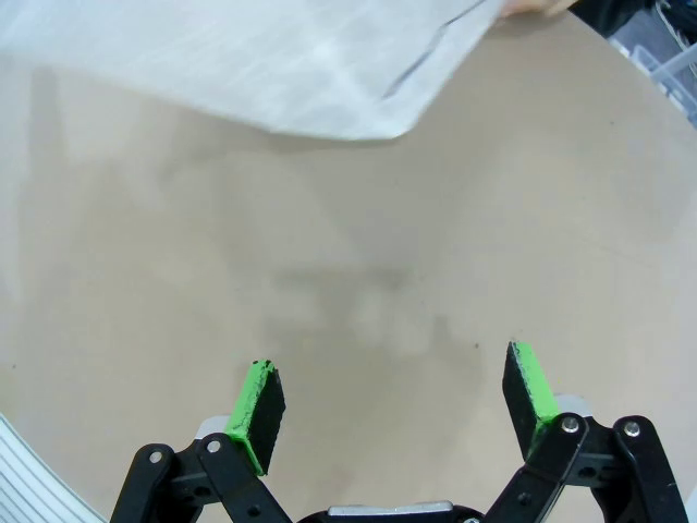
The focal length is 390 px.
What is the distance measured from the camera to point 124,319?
237mm

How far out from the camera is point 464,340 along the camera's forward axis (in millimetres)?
251

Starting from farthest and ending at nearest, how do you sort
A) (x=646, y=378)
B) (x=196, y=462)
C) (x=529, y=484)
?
1. (x=646, y=378)
2. (x=196, y=462)
3. (x=529, y=484)

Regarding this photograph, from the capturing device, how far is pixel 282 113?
25.6cm

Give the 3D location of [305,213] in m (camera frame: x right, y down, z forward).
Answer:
(-0.028, -0.036, 0.251)

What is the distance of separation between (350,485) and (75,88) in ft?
1.226

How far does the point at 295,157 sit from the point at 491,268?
153 millimetres

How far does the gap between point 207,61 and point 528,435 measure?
0.303 meters

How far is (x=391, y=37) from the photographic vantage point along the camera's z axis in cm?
26.8

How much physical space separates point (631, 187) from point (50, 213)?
476 mm

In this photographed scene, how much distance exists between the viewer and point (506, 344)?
0.829 feet

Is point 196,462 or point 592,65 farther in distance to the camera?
point 592,65

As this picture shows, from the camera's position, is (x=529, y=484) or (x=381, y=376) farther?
(x=381, y=376)

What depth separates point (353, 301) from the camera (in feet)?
0.814

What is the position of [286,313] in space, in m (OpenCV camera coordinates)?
(-0.040, 0.028, 0.245)

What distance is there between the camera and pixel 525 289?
0.844 feet

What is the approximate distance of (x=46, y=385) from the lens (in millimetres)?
228

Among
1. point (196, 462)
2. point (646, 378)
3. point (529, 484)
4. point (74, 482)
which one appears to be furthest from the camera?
point (646, 378)

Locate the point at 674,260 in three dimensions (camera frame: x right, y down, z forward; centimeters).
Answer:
(29.9, -0.7, 27.2)

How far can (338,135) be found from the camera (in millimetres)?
257

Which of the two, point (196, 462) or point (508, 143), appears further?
point (508, 143)

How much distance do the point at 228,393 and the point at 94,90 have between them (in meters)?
0.259

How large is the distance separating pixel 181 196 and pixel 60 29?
0.787 ft
